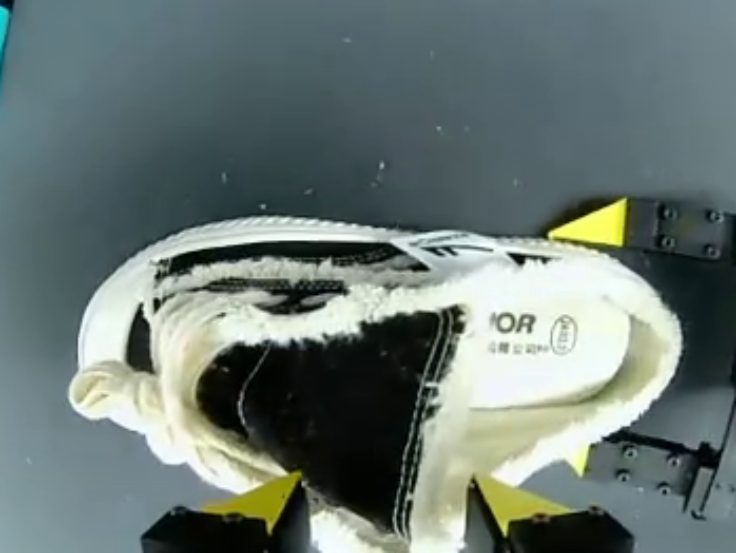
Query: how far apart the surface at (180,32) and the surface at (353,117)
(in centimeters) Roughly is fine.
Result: 11 centimeters
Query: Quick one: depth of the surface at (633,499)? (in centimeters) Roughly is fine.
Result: 20 centimeters
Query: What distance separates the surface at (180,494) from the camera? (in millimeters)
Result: 231 millimeters
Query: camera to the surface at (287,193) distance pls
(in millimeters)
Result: 200 millimeters
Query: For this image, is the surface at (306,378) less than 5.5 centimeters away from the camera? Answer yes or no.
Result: No
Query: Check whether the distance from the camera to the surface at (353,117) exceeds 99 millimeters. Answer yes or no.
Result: Yes
